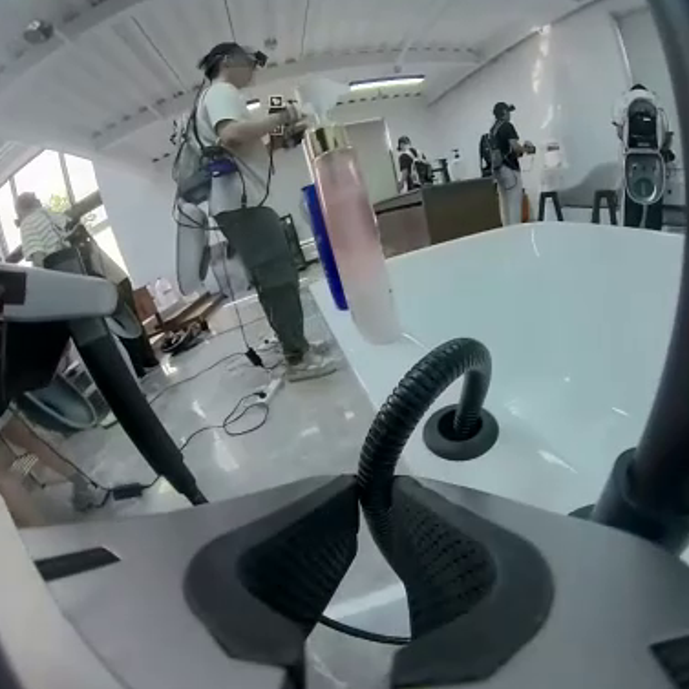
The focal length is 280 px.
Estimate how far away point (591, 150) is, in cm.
234.4
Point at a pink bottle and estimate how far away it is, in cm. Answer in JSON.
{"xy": [349, 220], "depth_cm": 24.3}
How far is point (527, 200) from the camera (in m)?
3.593
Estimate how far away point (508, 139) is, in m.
2.491
